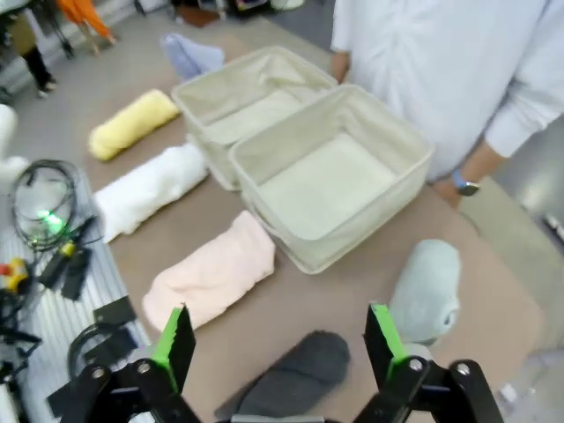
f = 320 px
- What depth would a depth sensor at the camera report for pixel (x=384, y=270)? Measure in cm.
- ~51.9 cm
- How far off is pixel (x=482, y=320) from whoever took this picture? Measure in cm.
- ~45.4 cm
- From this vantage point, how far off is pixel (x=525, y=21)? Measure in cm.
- ~30.2 cm
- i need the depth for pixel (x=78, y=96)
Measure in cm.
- ~245.4 cm
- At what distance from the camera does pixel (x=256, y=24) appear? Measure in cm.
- ~263.3 cm
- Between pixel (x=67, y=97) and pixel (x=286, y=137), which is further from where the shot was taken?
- pixel (x=67, y=97)
